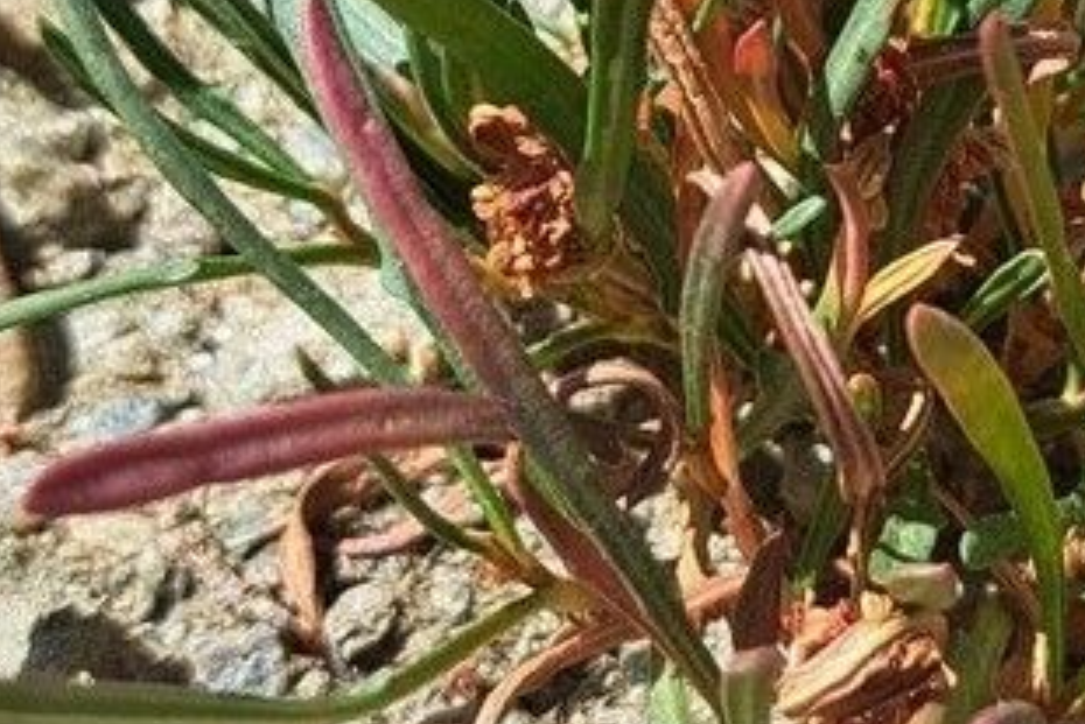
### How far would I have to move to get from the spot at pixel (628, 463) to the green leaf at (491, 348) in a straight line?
3.7 cm

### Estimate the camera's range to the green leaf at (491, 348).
17.3 cm

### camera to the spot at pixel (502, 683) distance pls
19.7 cm

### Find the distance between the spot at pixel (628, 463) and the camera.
20.8 cm

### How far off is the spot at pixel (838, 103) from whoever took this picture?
19.6 cm

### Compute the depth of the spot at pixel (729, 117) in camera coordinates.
19.9 cm

